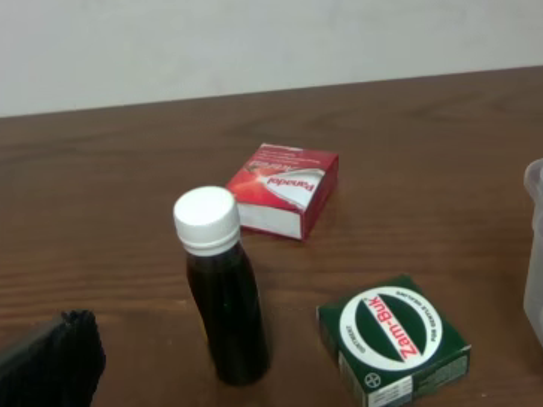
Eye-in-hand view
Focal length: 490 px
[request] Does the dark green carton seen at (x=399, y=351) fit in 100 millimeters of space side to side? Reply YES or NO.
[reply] YES
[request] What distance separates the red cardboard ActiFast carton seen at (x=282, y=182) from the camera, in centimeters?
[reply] approx. 37.7 centimeters
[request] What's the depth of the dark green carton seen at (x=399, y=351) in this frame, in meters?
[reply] approx. 0.250 meters
